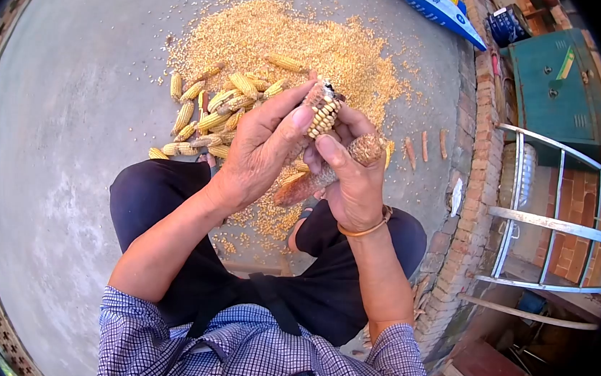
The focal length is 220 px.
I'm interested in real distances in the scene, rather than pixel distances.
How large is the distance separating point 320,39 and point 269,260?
33.74 inches

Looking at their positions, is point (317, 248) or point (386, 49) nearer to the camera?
point (317, 248)

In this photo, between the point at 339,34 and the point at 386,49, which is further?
the point at 386,49

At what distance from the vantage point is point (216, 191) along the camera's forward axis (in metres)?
0.19

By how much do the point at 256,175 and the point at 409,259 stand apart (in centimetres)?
32.1

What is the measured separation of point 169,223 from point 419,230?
1.243 ft

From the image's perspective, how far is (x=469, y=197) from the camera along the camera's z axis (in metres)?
0.91

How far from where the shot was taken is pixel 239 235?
2.437 ft

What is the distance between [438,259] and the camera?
97.9cm

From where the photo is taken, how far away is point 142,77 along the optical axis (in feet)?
1.91

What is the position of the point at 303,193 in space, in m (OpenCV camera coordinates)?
(0.004, 0.006, 0.260)

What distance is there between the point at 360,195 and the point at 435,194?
91.7cm

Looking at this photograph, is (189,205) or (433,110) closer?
(189,205)

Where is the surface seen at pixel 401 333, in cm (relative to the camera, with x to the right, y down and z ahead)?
(16.2, 22.6, 26.5)

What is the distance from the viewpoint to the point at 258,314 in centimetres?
33.5

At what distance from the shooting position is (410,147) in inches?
32.90

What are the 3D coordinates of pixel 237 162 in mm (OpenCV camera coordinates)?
(-52, -21, 178)

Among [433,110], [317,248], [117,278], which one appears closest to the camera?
[117,278]

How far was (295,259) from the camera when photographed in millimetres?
809

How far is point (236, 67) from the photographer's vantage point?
0.66m

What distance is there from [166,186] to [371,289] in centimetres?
33.5

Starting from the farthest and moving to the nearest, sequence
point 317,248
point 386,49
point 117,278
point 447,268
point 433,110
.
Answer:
1. point 447,268
2. point 433,110
3. point 386,49
4. point 317,248
5. point 117,278

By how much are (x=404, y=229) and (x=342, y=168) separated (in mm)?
226
